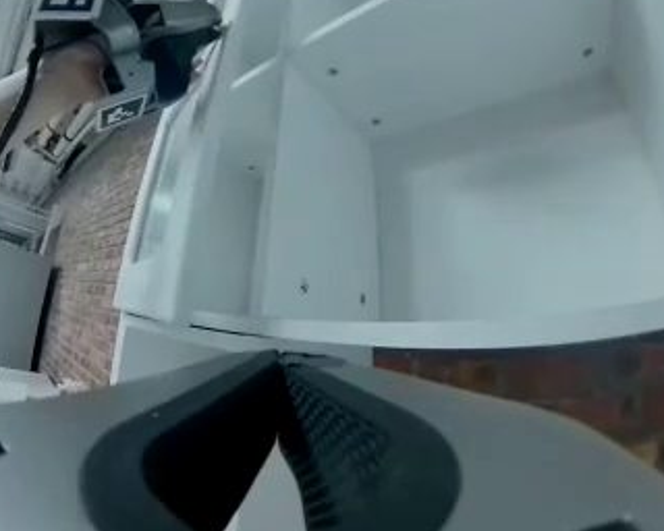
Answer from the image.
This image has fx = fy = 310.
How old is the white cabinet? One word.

Unknown

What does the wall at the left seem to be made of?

It seems to be made of brick.

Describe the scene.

A gripper with dark fingertips is held in front of an open, empty white cabinet with several compartments. At the upper left, part of another grey and black device is visible near a person's arm. Brickwork can be seen to the left and below the cabinet.

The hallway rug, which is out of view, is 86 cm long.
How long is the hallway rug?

86 cm long

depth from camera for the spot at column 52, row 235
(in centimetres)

207.6 cm

